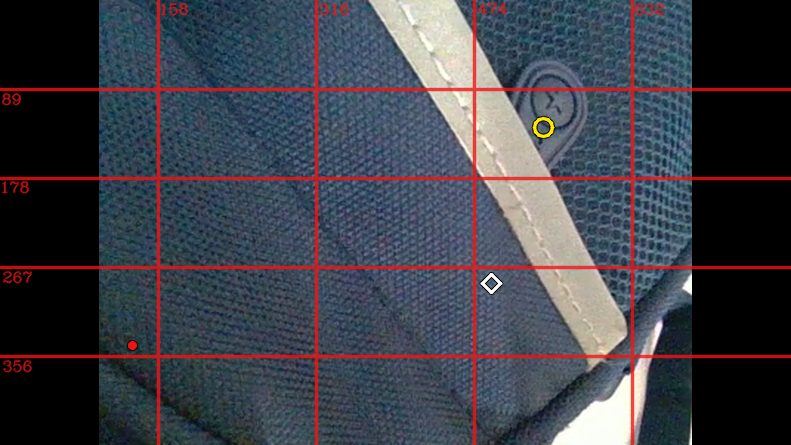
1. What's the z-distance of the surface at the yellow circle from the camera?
Maybe 0.085m.
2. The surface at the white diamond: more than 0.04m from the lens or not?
yes
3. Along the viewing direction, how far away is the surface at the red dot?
About 0.065m.
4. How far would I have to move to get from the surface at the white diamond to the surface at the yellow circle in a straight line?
I get 0.024m.
